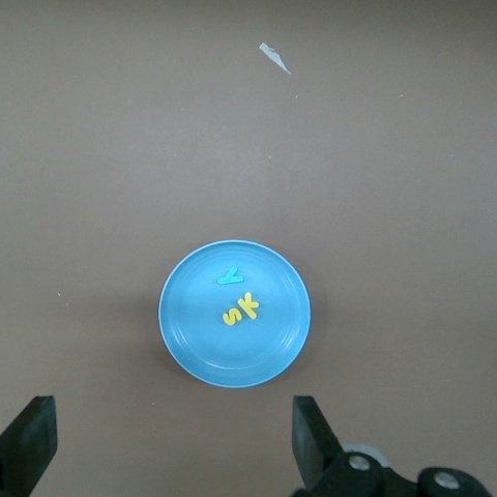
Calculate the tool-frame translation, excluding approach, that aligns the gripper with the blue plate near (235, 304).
right 5.6 centimetres, then down 4.1 centimetres
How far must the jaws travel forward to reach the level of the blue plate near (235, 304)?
approx. 37.5 centimetres
